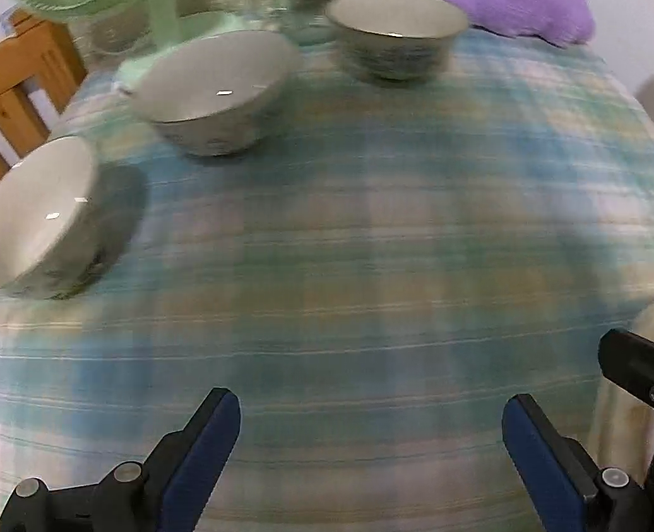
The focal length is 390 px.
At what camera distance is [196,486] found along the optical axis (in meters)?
0.079

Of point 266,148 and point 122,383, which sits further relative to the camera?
point 266,148

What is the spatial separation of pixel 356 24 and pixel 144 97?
8.06 inches

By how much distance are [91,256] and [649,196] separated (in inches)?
17.88

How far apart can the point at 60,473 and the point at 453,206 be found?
1.070 ft

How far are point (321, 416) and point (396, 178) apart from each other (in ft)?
0.565

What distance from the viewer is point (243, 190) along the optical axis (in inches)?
10.97

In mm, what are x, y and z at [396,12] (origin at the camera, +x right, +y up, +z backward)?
(62, 256, -327)

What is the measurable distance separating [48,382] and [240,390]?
149mm

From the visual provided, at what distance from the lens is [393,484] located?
0.572ft

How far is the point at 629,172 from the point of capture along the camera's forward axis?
0.895ft

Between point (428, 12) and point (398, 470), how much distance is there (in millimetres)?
389

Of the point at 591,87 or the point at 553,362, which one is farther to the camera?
the point at 591,87

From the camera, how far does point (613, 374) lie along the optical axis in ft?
0.341

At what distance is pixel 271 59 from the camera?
0.907 ft

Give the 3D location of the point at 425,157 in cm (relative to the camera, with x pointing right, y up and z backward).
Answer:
(7.5, 8.5, -28.4)

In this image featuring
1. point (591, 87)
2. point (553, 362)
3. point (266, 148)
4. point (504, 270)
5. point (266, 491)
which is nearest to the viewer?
point (266, 491)

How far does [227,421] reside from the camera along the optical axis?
105 mm

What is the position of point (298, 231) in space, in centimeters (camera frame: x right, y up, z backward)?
(-1.9, 2.3, -25.6)

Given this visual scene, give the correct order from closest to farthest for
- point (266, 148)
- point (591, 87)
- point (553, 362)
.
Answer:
point (553, 362), point (266, 148), point (591, 87)

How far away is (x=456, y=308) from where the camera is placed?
22.1 cm

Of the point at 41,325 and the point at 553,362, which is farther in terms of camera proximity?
the point at 41,325

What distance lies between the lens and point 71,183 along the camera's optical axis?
0.239 meters
